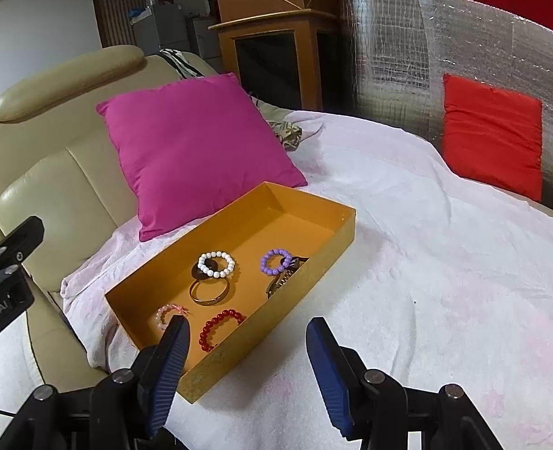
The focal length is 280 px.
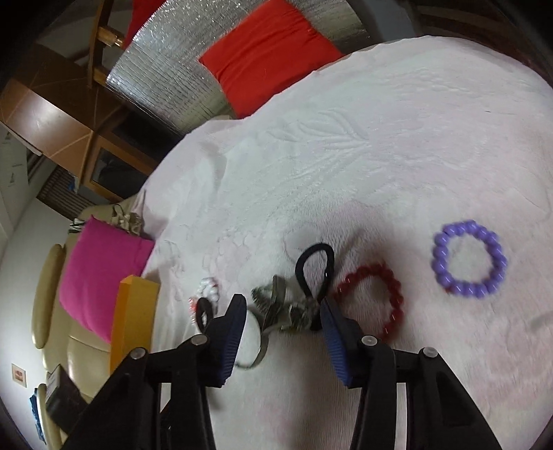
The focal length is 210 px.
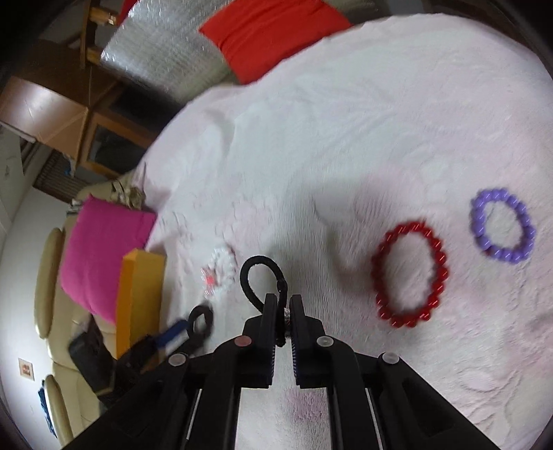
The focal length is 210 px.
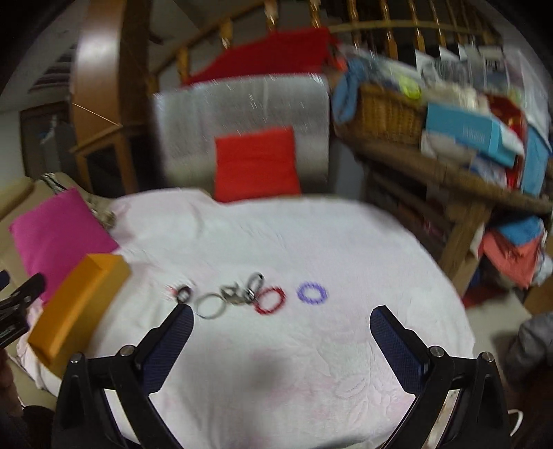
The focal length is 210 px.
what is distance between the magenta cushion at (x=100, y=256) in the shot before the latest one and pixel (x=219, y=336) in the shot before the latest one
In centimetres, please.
about 53.5 cm
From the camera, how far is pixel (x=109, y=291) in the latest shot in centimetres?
about 38.8 cm
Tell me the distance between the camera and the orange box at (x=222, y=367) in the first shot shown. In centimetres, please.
about 29.5 cm
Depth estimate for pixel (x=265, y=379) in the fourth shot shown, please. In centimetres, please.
about 27.0 cm
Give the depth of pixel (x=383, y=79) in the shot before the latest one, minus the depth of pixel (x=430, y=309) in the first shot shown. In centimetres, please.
-17.7 cm
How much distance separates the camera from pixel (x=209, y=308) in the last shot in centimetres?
about 38.7 cm
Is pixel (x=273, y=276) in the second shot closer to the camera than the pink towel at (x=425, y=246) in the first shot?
yes
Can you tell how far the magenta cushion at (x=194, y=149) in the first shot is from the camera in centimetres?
about 54.9 cm
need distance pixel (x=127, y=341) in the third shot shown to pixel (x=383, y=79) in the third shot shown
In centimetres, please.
about 73.1 cm
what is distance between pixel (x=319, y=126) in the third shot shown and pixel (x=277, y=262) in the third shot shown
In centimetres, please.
about 16.1 cm
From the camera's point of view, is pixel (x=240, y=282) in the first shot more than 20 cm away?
yes
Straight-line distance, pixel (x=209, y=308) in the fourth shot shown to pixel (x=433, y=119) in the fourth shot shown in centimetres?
about 88.3 cm
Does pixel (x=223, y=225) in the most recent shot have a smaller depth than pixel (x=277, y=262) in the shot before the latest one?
no
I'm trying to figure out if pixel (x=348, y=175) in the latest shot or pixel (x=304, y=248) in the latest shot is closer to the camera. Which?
pixel (x=304, y=248) in the latest shot
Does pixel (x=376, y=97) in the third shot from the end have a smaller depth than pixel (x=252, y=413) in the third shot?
no
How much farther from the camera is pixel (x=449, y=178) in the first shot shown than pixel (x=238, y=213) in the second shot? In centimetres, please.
34.9 cm
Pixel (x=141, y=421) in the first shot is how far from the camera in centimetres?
about 5.7 cm
